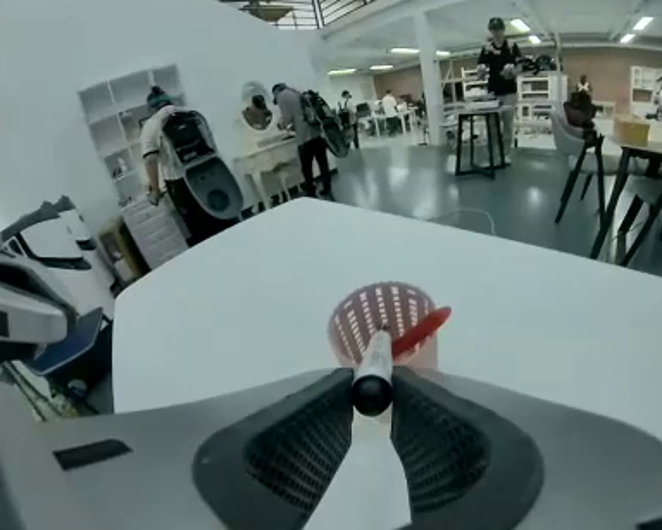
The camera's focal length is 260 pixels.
Taking 0.49 metres as the threshold, is the pink pen holder at (364, 315) beyond it from the camera? Answer yes or no. No.
For this image, is the camera closer to point (469, 221) or not, when compared with the red pen at (418, 332)? Answer yes or no. No.
If I'm looking through this camera, how far away is point (178, 38) (m)? About 2.00 metres.
Is point (266, 94) farther from the camera than point (242, 377)? Answer yes or no. Yes.
How far from the camera would you say point (185, 242) is (m)? About 2.36 metres.
How far away does point (238, 354) sit from the point where this was shot (m)? About 0.35 metres.
Depth of point (328, 19) from the viewer (m)? About 4.11 metres.
